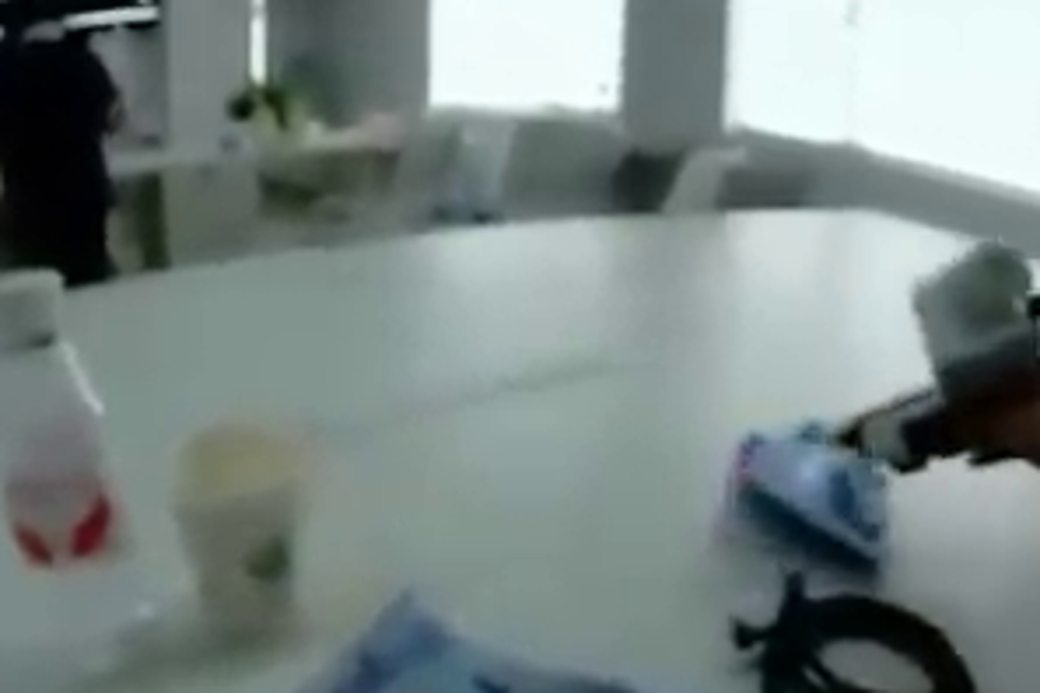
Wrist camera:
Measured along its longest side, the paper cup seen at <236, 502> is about 3.8 in.
